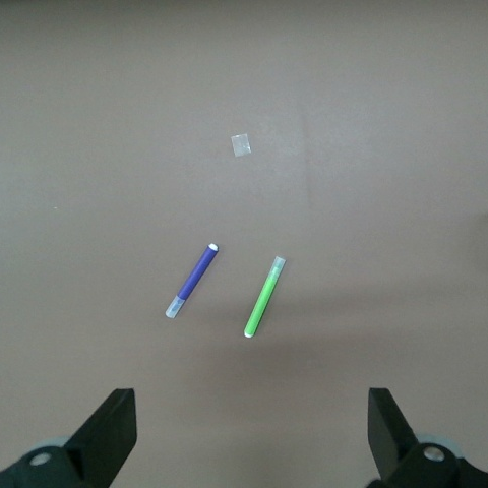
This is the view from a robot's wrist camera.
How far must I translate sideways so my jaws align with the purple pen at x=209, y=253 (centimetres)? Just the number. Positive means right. -9.2
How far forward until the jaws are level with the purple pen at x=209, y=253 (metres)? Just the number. 0.431
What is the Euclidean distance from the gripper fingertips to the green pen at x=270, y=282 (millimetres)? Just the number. 429
